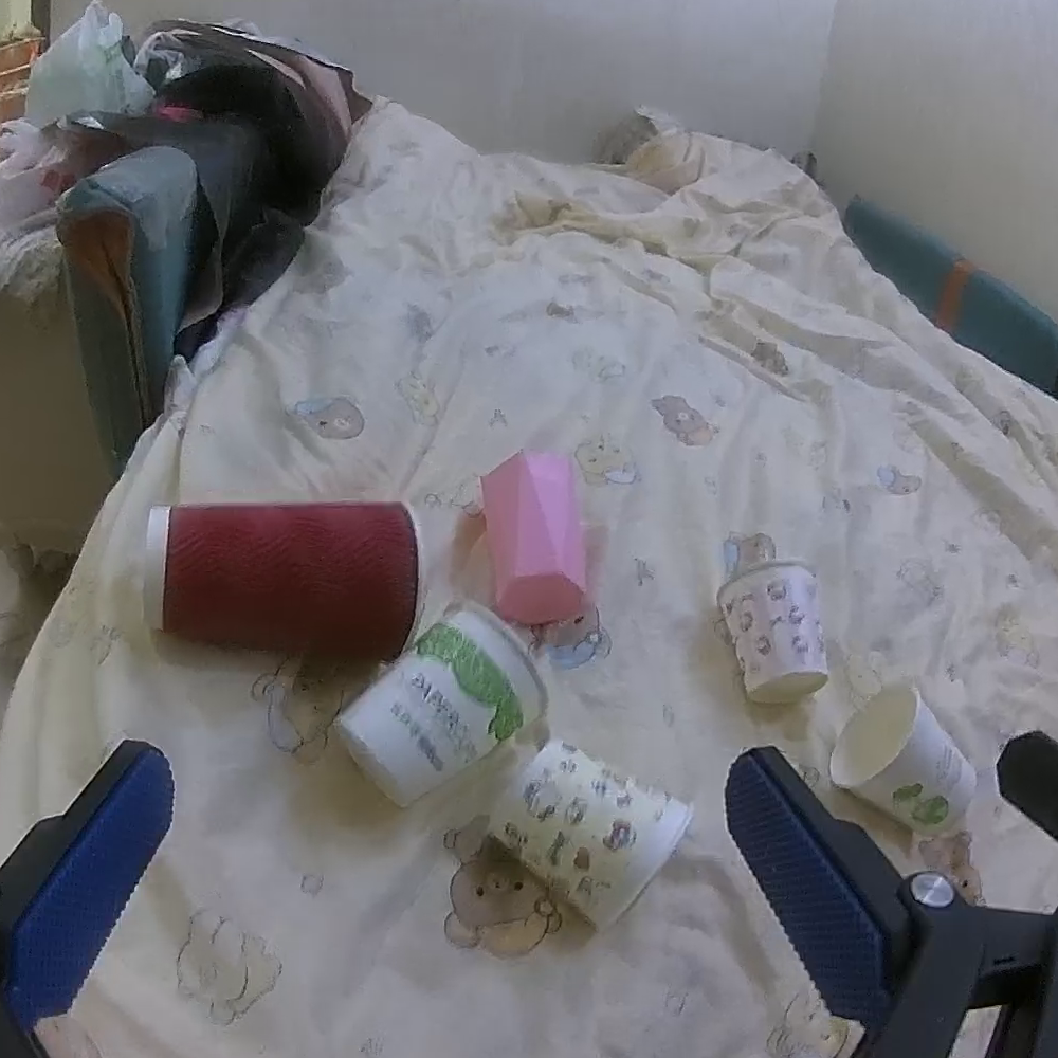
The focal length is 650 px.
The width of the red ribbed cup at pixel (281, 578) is 2.8 inches.
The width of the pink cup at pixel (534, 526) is 2.2 inches.
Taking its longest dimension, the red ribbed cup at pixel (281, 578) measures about 5.0 inches.
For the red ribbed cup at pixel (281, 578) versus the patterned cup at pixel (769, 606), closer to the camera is the red ribbed cup.
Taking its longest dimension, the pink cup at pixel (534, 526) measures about 4.3 inches.
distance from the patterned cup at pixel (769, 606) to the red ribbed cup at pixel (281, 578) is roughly 10.8 inches
